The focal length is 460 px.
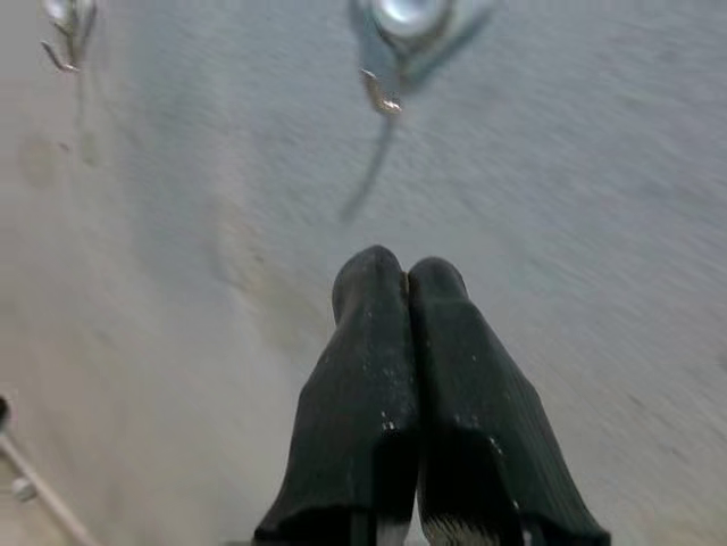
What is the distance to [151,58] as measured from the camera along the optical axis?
0.260 metres

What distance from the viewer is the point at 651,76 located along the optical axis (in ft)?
0.414

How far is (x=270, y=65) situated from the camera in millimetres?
208

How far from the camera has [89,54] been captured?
0.296 metres

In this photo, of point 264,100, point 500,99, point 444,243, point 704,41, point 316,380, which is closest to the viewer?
point 316,380

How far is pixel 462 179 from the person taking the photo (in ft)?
0.555

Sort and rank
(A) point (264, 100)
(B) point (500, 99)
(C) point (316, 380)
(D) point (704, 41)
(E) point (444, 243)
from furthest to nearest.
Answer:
(A) point (264, 100)
(E) point (444, 243)
(B) point (500, 99)
(D) point (704, 41)
(C) point (316, 380)

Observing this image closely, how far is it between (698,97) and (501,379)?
10.9 cm

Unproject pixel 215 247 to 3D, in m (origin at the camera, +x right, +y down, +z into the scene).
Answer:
(-0.091, -0.012, 0.283)

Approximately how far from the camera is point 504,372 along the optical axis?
0.065 meters

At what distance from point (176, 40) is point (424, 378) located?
0.810 feet

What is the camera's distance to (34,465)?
3.372 feet

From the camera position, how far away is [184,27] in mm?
235

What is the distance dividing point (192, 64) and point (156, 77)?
3.7cm

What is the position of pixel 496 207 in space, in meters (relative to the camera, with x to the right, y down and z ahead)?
(0.048, -0.021, 0.165)

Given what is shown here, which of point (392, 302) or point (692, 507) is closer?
point (392, 302)

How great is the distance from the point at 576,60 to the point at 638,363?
0.325ft

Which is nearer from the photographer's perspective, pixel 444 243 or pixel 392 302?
pixel 392 302

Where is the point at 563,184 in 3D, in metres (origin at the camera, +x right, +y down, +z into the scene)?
(0.065, -0.027, 0.149)

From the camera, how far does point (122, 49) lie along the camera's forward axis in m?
0.274

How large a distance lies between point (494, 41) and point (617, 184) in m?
0.059

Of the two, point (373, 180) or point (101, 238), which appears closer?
point (373, 180)

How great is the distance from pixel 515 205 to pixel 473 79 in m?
0.045
